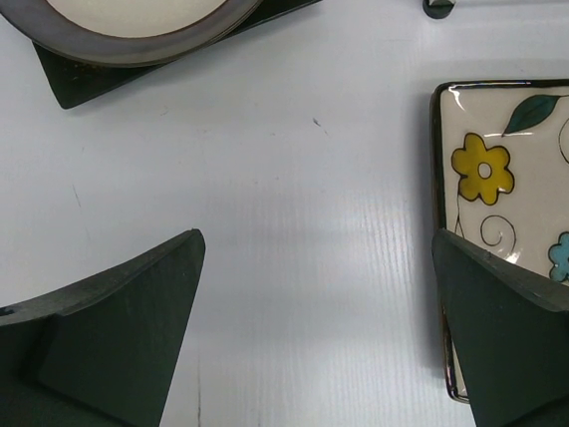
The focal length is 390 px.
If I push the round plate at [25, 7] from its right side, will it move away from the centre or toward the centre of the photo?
away from the centre
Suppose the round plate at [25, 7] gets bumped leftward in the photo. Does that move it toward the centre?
no
